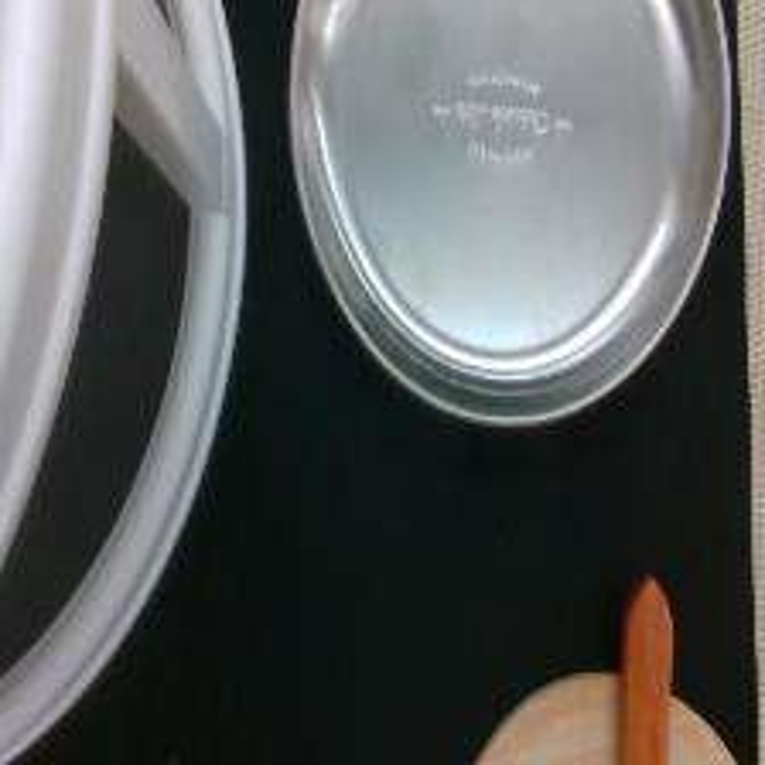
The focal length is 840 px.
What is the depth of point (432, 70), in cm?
33.4
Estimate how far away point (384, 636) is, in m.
0.326
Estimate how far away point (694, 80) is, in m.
0.334
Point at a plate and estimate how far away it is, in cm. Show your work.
Position in the image: (513, 189)
Endpoints: (305, 213), (715, 213)
Apparent span = 715 - 305 = 410 px
Actual span ~ 16.0 cm
Distance from the camera = focal length * actual span / apparent span = 840 * 16.0 / 410 = 32.8 cm
